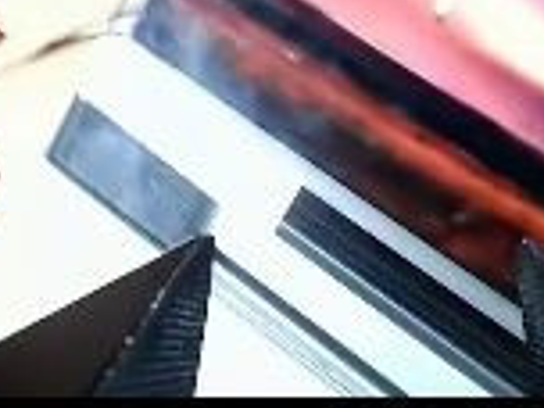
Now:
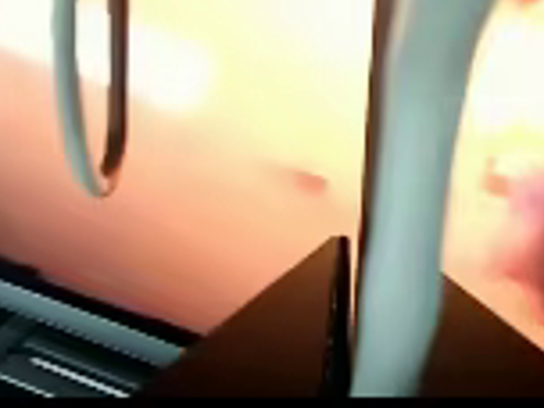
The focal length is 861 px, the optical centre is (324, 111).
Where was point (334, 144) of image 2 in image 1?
out of view
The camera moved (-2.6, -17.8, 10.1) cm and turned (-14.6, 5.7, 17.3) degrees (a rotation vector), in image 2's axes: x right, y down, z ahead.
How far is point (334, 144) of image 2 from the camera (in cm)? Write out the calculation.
Same point in image 1: out of view, so can't triangulate
Depth ~ 27.7 cm
